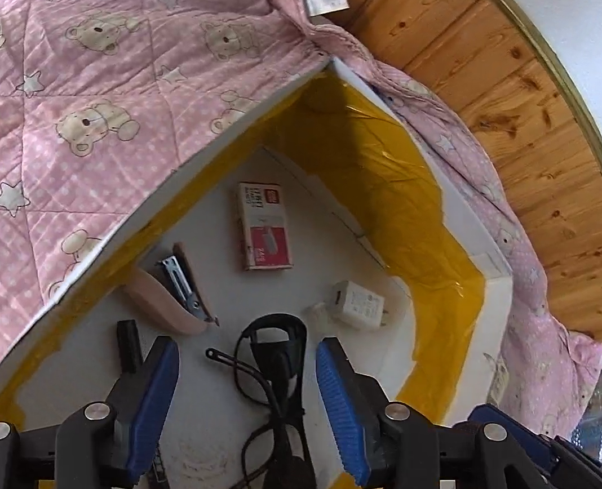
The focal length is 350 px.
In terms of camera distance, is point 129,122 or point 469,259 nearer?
point 129,122

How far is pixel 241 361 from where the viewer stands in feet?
0.735

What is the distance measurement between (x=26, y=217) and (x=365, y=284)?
286mm

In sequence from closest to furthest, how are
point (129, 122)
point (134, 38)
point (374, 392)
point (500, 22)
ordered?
point (374, 392) < point (129, 122) < point (134, 38) < point (500, 22)

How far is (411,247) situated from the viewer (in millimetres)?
301

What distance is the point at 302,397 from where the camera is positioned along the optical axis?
0.254 metres

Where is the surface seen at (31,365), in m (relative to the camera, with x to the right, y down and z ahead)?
(-0.133, 0.062, 0.127)

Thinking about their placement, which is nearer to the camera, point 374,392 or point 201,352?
point 374,392

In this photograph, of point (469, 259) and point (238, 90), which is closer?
point (469, 259)

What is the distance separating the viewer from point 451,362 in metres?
0.240

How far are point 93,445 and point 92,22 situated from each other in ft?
1.117

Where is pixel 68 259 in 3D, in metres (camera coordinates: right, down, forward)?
(-0.153, 0.009, 0.192)

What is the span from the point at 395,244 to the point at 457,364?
0.122 metres

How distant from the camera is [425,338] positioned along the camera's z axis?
0.290 m

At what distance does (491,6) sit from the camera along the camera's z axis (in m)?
0.277

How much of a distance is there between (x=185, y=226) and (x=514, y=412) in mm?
528

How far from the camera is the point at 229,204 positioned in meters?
0.263

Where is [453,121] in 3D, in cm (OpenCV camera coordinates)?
(20.5, -15.9, 40.5)

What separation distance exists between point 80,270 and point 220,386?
15.5 cm

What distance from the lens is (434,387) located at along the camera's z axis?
234mm

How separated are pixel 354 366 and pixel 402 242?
116mm

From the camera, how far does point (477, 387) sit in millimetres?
198

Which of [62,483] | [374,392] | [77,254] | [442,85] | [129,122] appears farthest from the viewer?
[442,85]
